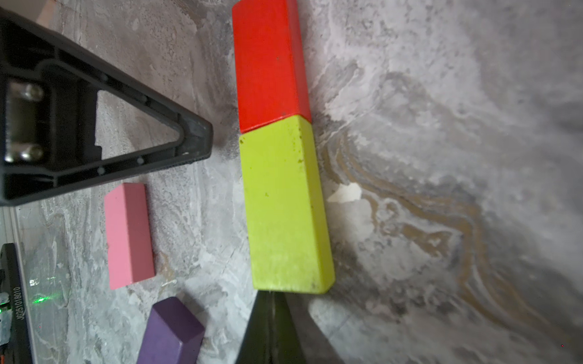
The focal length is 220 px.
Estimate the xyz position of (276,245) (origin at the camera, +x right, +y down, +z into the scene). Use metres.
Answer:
(-0.006, 0.022, 0.085)

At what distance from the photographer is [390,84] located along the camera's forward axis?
0.085m

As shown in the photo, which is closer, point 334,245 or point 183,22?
point 334,245

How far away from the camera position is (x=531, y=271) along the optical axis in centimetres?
6.8

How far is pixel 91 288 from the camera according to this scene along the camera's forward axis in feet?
0.578

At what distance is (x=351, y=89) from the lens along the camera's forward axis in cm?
9.1

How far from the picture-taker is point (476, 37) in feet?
0.246

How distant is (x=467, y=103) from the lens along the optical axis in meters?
0.075

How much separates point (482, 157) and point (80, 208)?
0.946 ft

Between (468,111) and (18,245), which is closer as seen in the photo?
(468,111)

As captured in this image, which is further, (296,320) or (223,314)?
(223,314)

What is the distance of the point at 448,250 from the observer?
2.97 inches

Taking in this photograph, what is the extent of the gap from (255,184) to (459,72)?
0.259 ft

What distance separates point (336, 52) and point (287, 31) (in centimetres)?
2.2

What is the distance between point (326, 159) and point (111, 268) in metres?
0.151

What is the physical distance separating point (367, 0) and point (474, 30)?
39 mm

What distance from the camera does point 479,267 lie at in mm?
72

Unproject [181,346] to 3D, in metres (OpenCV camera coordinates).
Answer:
(-0.053, 0.074, 0.106)

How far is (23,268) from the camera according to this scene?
0.262 metres

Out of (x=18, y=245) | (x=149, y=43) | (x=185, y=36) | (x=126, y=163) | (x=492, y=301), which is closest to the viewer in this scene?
(x=492, y=301)

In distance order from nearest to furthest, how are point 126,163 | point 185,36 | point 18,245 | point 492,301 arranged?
point 492,301, point 126,163, point 185,36, point 18,245

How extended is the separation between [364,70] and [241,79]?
0.052m

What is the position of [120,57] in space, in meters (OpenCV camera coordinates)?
(-0.153, -0.103, 0.182)
